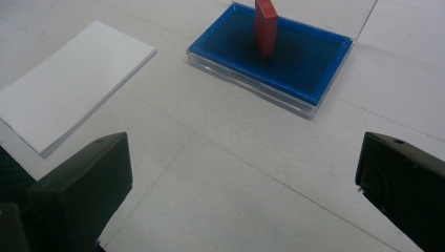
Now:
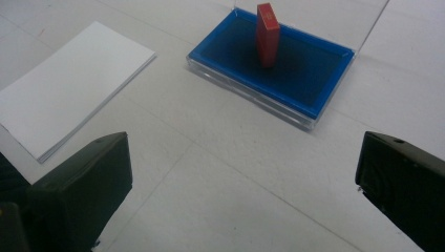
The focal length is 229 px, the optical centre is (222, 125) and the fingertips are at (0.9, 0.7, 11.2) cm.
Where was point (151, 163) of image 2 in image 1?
[153, 154]
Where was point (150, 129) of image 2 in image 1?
[152, 122]
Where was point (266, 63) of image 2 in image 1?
[265, 53]
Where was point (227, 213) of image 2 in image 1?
[230, 200]
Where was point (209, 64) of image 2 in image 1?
[209, 57]
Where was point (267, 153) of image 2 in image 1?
[269, 141]
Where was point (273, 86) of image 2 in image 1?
[273, 76]
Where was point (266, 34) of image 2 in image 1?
[264, 23]
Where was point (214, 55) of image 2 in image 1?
[214, 47]
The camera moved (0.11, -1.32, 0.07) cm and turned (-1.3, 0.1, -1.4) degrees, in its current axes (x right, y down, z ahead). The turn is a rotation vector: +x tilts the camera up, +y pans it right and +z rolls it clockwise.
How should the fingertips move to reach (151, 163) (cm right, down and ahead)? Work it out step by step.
Same point in image 1: (153, 154)
Lens distortion: small
Corrected for the turn = (153, 154) rotated by (1.3, -0.1, 1.4) degrees = (152, 147)
Shift in y = 147 − 163 = -16 px
Pixels from centre = 147 − 125 = 22 px
Depth = (focal length × move down − pixels from centre × move ahead) / shift = (229 × (-1.32) − 22 × 0.07) / (-16) = (-302.28 − 1.54) / (-16) = -303.82 / (-16) = 19.0 cm
Right of the camera = (x − centre x) × depth / focal length = (151 − 222) × 19.0 / 229 = -5.9 cm
Down from the camera = (y − centre y) × depth / focal length = (163 − 125) × 19.0 / 229 = 3.2 cm
From the fingertips = (right, down, depth) − fingertips = (-5.9, 3.2, 19.0) − (0.9, 0.7, 11.2) = (-6.8, 2.5, 7.8) cm
Between the fingers? no
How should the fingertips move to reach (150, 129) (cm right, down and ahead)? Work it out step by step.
Same point in image 1: (152, 122)
Lens distortion: small
Corrected for the turn = (152, 122) rotated by (1.3, -0.1, 1.4) degrees = (152, 115)
Shift in y = 115 − 129 = -14 px
Pixels from centre = 115 − 125 = -10 px
Depth = (focal length × move down − pixels from centre × move ahead) / shift = (229 × (-1.32) − (-10) × 0.07) / (-14) = (-302.28 − (-0.7)) / (-14) = -301.58 / (-14) = 21.5 cm
Right of the camera = (x − centre x) × depth / focal length = (150 − 222) × 21.5 / 229 = -6.8 cm
Down from the camera = (y − centre y) × depth / focal length = (129 − 125) × 21.5 / 229 = 0.4 cm
From the fingertips = (right, down, depth) − fingertips = (-6.8, 0.4, 21.5) − (0.9, 0.7, 11.2) = (-7.7, -0.3, 10.3) cm
Between the fingers? no
